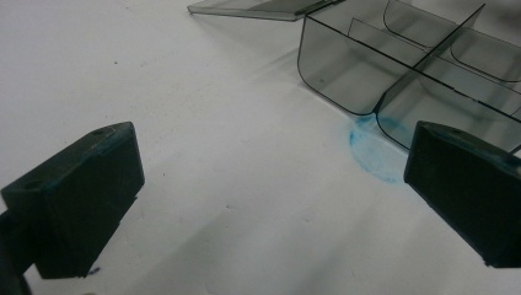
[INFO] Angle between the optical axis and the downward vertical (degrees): 38
